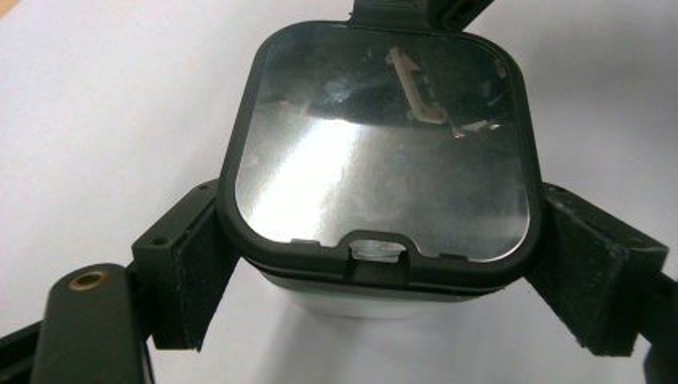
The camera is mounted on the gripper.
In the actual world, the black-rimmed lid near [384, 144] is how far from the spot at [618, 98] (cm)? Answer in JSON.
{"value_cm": 18.9}

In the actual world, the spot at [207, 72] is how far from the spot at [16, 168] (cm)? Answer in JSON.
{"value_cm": 11.1}

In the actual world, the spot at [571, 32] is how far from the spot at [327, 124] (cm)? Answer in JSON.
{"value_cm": 21.2}

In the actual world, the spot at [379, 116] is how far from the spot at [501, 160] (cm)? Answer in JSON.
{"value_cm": 3.0}

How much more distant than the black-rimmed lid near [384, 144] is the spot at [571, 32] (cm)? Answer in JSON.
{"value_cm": 13.1}

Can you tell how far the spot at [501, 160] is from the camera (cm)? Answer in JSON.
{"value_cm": 7.9}

